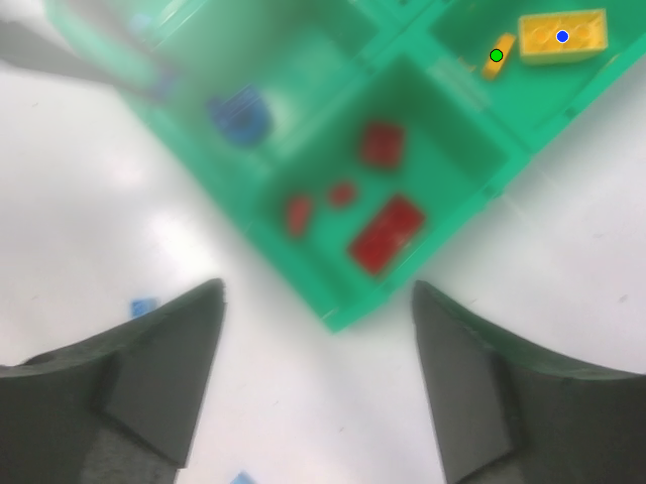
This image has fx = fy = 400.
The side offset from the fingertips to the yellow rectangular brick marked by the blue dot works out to 187 mm to the right.
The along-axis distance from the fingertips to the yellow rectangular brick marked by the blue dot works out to 243 mm.
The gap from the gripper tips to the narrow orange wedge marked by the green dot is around 275 mm.
